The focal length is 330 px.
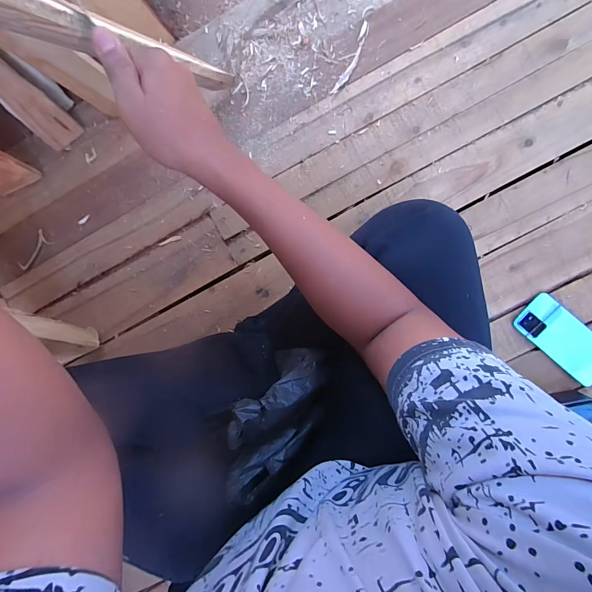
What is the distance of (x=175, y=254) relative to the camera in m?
0.605

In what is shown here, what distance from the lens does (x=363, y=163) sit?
55.1cm

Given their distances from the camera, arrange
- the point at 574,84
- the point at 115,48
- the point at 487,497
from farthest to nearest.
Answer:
1. the point at 574,84
2. the point at 115,48
3. the point at 487,497

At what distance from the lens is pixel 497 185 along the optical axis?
0.528 meters

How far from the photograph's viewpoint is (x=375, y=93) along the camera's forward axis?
1.760ft

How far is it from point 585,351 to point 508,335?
0.124 m

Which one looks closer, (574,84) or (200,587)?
(200,587)

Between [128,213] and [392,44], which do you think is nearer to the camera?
[392,44]

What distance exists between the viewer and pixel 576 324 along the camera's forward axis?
1.652ft

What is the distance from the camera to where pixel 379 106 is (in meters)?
0.537

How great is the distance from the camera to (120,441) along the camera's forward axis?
24.82 inches

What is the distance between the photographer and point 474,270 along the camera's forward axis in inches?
16.66

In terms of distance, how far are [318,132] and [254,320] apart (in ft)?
1.096

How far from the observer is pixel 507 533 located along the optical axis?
157 mm

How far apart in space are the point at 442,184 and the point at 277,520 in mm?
526

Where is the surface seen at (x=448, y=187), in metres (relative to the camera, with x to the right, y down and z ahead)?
(0.257, -0.181, 0.534)

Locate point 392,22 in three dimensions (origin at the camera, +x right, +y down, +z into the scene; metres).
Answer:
(0.159, -0.441, 0.529)

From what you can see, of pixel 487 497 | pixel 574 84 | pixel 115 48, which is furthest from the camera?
pixel 574 84

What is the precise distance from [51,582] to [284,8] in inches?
29.08

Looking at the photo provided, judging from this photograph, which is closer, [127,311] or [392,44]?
[392,44]

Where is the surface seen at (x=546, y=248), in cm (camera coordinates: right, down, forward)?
(41.4, -7.8, 51.1)

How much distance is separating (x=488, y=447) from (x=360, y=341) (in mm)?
180

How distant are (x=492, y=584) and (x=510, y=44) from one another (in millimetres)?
697
